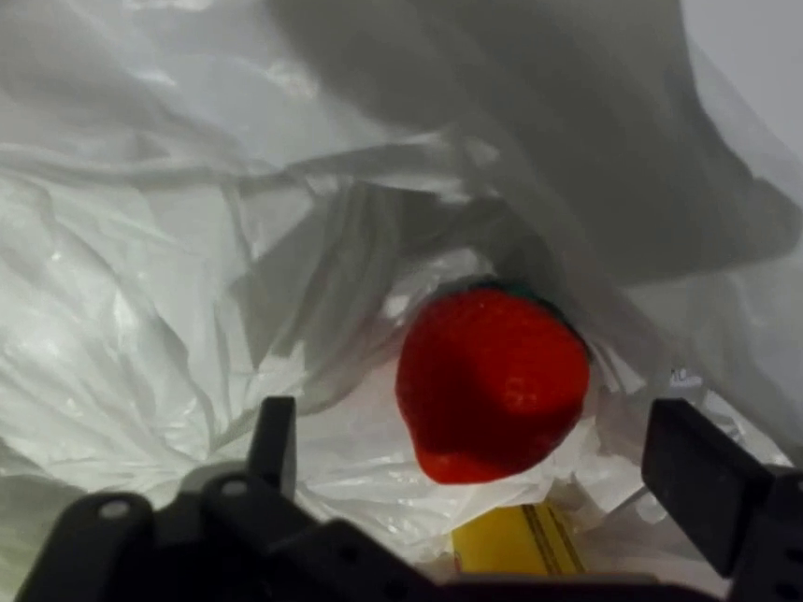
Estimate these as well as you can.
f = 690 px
[request] Suppose the translucent whitish plastic bag seen at (94, 235) and a cup placed at the exact middle of the image trade positions. Which way does the translucent whitish plastic bag seen at (94, 235) travel, left or right?
[reply] right
[request] Assuming x increases rightward, does the translucent whitish plastic bag seen at (94, 235) have a smaller x-coordinate than the image's centre pixel?
[reply] yes
